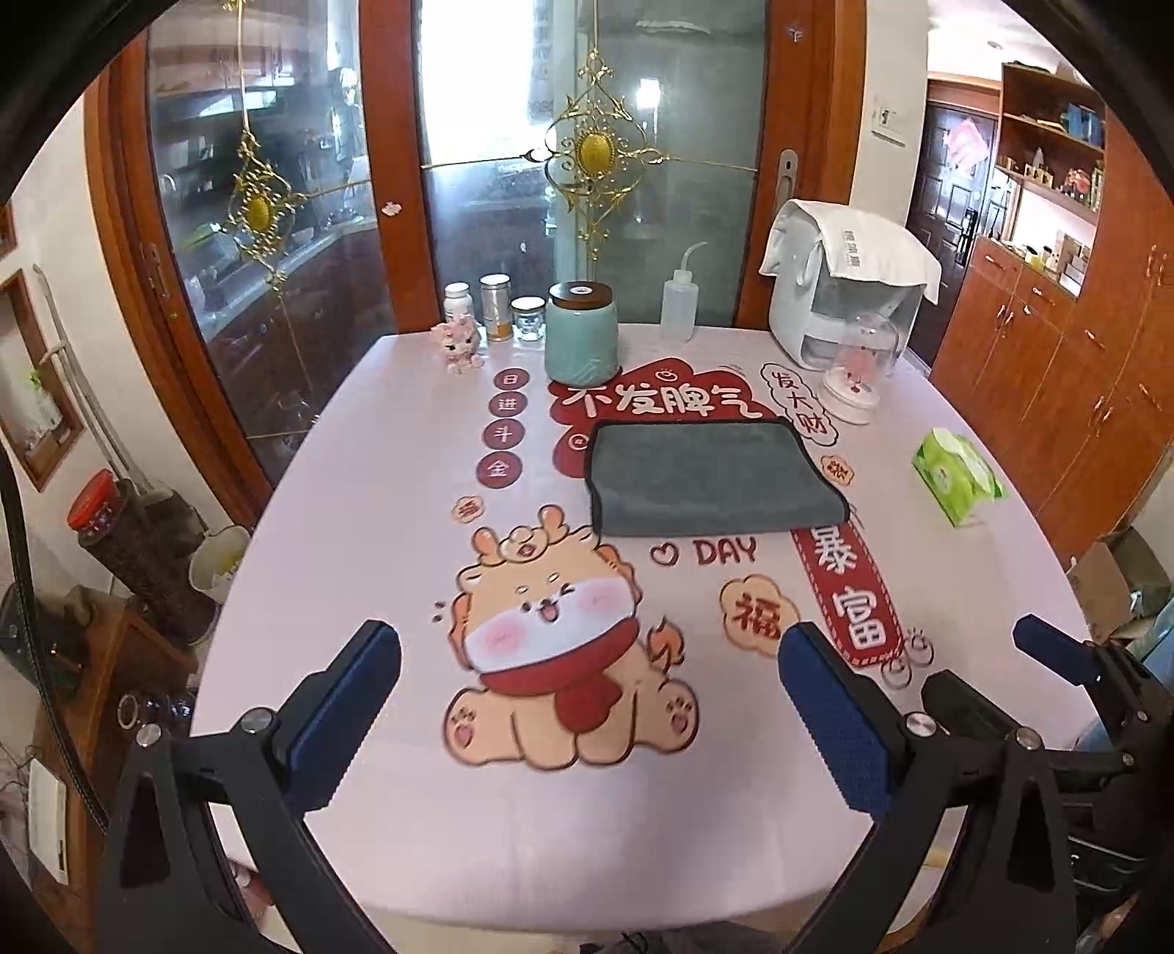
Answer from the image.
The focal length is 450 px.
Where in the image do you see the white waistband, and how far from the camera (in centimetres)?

I don't see a white waistband.

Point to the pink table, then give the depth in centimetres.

<367, 455>, 55.3 cm

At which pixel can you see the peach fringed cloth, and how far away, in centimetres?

I can't tell, because I don't see any peach fringed cloth.

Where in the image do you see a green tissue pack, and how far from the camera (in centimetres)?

<958, 478>, 45.1 cm

